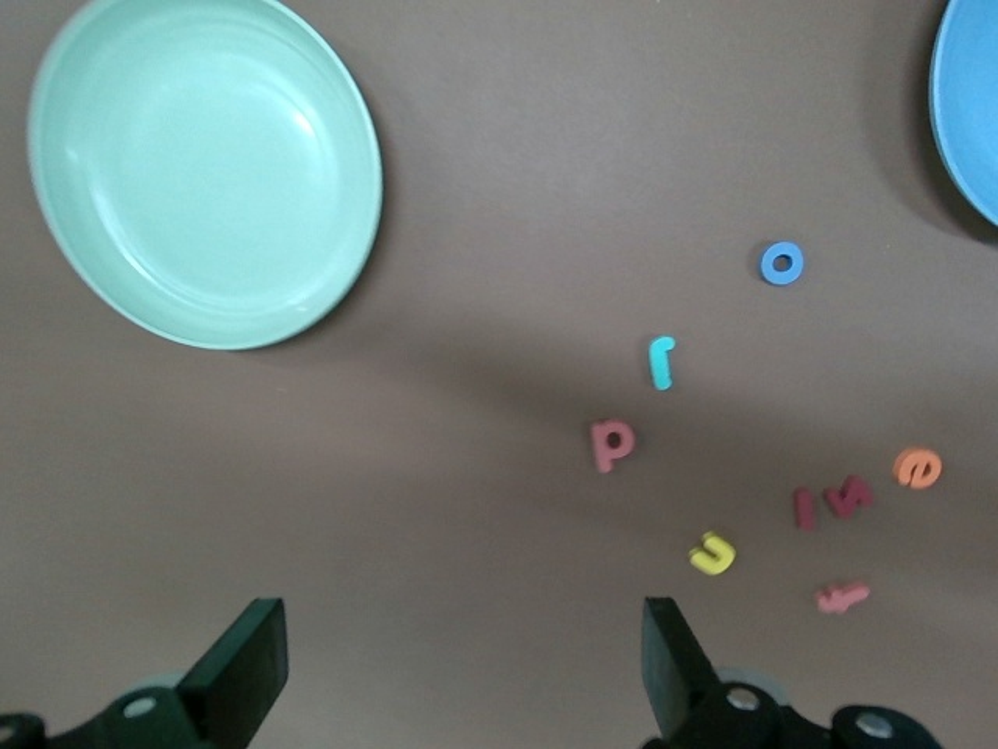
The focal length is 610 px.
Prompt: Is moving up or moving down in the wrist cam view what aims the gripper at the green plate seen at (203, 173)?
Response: up

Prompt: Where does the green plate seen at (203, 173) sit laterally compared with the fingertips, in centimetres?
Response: left 16.8 cm

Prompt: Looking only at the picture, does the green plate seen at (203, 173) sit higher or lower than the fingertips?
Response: higher

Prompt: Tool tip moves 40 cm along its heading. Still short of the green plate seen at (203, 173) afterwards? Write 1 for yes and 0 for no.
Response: 0

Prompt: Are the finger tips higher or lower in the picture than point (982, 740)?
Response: higher

